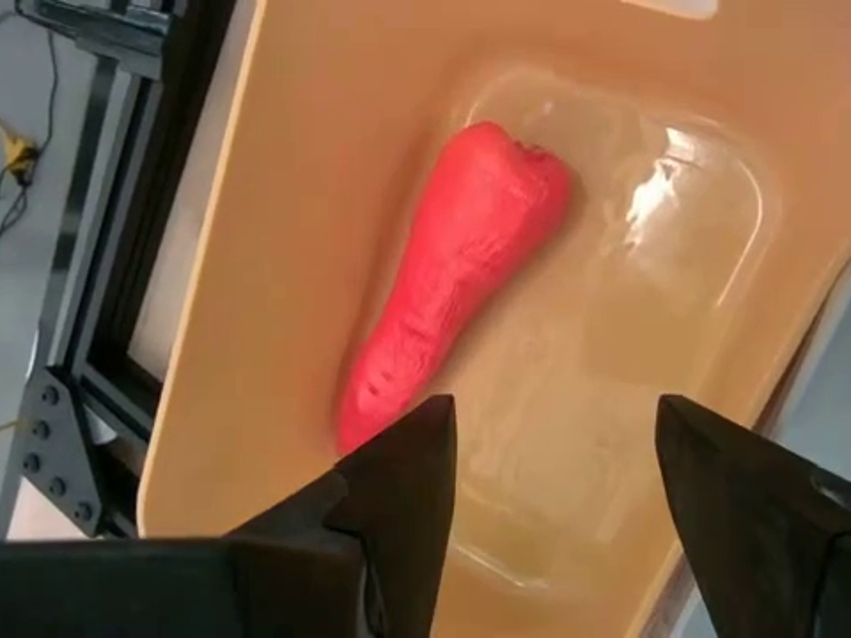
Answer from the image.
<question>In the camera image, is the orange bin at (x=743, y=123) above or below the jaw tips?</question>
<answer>Above</answer>
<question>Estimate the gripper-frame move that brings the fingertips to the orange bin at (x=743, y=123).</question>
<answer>Right: 2.3 in; up: 2.1 in; forward: 3.1 in</answer>
